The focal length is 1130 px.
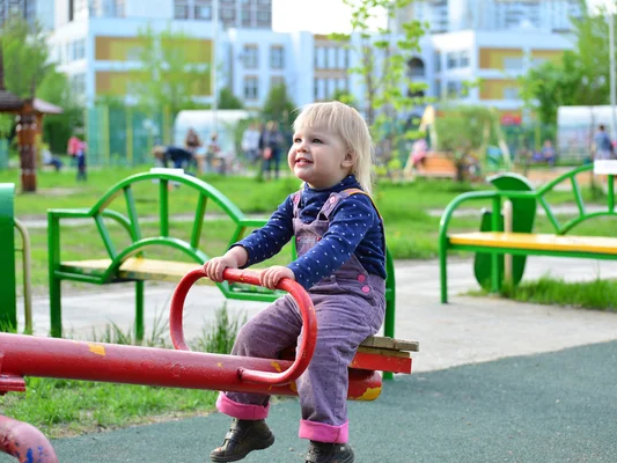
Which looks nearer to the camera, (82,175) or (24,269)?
(24,269)

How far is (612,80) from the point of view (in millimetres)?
33516

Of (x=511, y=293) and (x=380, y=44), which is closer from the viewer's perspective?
(x=511, y=293)

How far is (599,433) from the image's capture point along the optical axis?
13.6ft

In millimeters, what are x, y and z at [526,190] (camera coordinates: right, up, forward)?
(1556, 294, 8049)

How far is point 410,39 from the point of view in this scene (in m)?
13.7

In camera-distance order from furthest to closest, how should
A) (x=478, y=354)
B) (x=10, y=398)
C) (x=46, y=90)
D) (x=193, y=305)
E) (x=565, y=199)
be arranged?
(x=46, y=90), (x=565, y=199), (x=193, y=305), (x=478, y=354), (x=10, y=398)

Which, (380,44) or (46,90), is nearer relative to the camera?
(380,44)

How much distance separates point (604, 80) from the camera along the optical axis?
160 ft

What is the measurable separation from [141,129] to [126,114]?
745mm

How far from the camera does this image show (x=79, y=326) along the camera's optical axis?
6293 mm

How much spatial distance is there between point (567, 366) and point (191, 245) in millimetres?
1869

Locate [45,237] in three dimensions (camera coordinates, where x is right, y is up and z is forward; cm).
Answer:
(-276, -7, 1185)

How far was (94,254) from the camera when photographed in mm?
10197

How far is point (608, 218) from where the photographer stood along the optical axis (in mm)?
14490

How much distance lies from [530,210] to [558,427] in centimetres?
404

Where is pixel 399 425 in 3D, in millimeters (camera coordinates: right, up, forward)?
(348, -738, 4286)

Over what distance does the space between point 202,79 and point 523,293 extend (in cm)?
5526

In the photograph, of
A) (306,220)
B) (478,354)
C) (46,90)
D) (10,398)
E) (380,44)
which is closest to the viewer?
(306,220)

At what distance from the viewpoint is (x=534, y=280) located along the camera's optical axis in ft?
26.3

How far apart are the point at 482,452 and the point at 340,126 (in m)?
1.33

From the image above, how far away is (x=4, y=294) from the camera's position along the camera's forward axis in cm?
527

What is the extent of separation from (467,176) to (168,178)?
19107 mm
